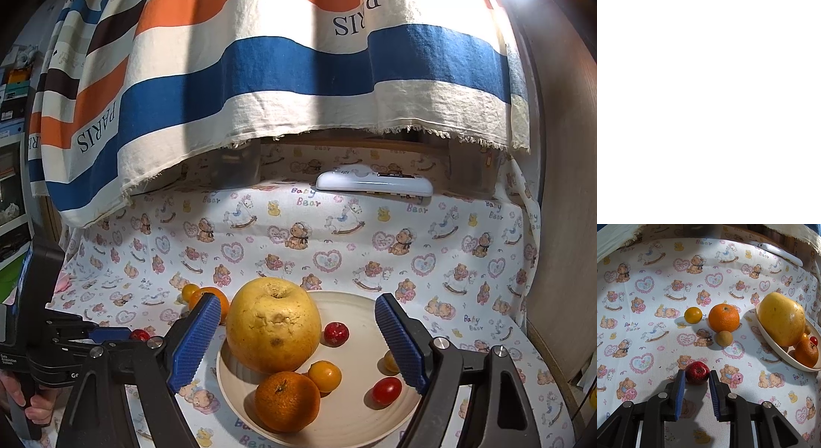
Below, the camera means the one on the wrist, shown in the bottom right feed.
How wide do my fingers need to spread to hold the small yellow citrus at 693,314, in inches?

1.2 in or so.

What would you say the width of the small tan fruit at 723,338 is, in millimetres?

I'd say 24 mm.

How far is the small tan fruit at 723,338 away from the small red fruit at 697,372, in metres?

Around 0.064 m.

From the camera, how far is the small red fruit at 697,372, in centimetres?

The depth is 12.3 cm.

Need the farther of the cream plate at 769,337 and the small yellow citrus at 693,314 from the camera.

It would be the small yellow citrus.

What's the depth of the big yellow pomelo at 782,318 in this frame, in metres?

Around 0.128 m.

